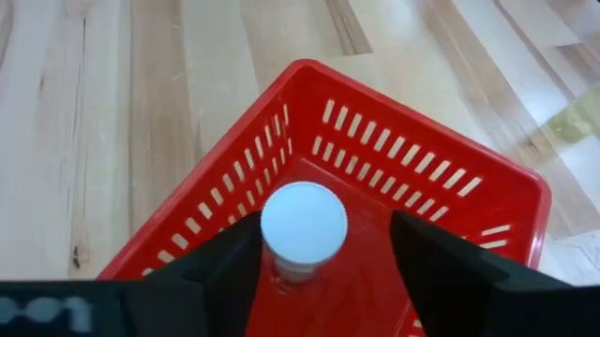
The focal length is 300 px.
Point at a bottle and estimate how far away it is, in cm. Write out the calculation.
Location: (303, 225)
Opposite edges: (274, 193), (334, 253)
Size in pixels = √((334 − 274)² + (253 − 193)²) = 85 px
Physical size ≈ 2.9 cm
Distance = focal length × physical size ÷ size in pixels = 300 × 2.9 ÷ 85 = 10.2 cm
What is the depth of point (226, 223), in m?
0.133
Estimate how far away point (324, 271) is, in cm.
14.5
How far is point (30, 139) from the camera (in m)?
0.167
